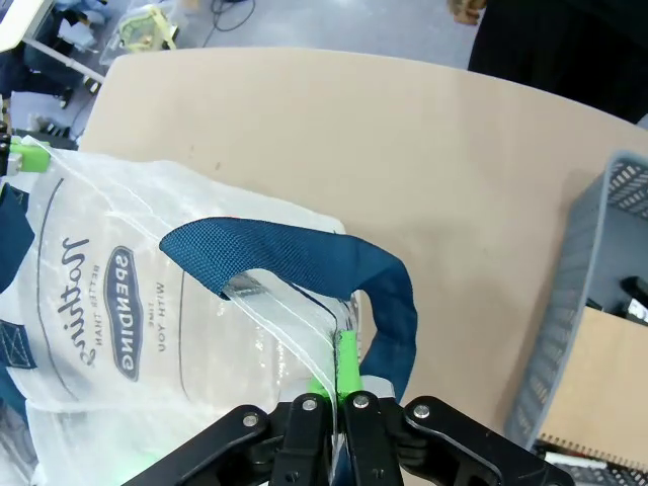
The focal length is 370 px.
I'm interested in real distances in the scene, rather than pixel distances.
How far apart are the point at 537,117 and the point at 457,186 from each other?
0.116 metres

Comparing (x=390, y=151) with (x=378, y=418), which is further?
(x=390, y=151)

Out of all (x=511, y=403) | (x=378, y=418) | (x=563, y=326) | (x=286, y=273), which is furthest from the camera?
(x=511, y=403)

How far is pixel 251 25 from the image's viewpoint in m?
1.556

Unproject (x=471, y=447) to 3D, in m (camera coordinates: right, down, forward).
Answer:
(0.034, 0.047, 0.075)

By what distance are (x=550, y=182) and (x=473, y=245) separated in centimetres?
10.2

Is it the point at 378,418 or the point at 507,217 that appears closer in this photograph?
the point at 378,418

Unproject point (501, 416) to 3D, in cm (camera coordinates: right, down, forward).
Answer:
(16.4, 15.8, 29.9)

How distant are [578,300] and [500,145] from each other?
19.5 cm

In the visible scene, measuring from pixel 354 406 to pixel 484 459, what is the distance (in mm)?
38

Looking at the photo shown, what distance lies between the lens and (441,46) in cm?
122.3

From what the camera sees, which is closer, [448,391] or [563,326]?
[563,326]

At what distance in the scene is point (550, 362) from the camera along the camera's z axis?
22.1 centimetres

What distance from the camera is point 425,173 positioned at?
361 millimetres

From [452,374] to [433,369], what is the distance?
1.8 cm

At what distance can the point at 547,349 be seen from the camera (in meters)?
0.242

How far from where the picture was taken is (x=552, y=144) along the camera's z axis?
0.311 m

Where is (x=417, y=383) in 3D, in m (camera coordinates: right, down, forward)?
(0.085, 0.127, 0.330)

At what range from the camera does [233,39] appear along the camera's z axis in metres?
1.582

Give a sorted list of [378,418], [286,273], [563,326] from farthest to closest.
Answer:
[563,326], [286,273], [378,418]

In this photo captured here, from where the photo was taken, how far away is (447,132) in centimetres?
35.8

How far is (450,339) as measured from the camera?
32.9cm
